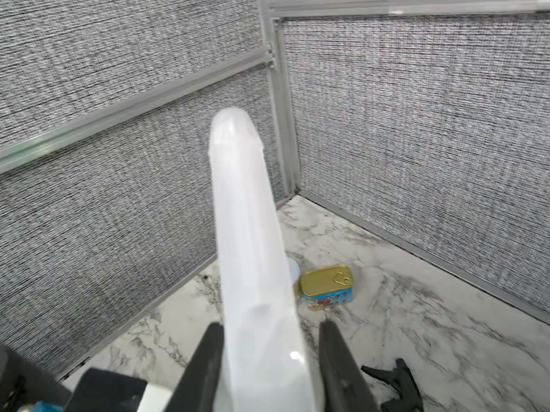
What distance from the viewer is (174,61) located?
0.56 m

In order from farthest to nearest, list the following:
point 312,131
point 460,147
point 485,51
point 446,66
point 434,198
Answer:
point 312,131 > point 434,198 > point 460,147 > point 446,66 > point 485,51

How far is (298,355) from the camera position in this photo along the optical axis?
80 mm

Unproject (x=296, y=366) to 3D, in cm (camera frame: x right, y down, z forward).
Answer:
(0.5, 3.8, 7.9)

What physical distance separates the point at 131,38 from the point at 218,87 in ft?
0.64

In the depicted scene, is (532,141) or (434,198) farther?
(434,198)

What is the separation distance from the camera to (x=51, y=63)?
441 mm

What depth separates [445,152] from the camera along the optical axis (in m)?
0.54

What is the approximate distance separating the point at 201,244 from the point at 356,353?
1.434 feet

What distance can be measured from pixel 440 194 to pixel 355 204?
0.22 metres

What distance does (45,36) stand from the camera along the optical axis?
424 millimetres

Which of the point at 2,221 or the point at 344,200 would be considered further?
the point at 344,200

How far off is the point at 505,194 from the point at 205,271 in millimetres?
629

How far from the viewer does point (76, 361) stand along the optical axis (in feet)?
2.18

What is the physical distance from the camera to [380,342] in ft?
1.79

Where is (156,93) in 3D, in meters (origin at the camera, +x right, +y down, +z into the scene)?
(-0.230, -0.205, 0.549)

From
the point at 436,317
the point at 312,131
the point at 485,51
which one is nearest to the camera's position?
the point at 485,51

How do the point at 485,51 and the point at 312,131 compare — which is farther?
the point at 312,131

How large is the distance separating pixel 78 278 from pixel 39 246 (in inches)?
3.98

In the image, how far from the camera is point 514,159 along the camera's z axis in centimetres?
46.2

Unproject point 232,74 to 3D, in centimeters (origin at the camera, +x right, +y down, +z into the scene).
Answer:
(-9.5, -27.9, 63.7)

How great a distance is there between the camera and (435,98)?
1.652ft

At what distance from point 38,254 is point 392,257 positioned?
70.3cm
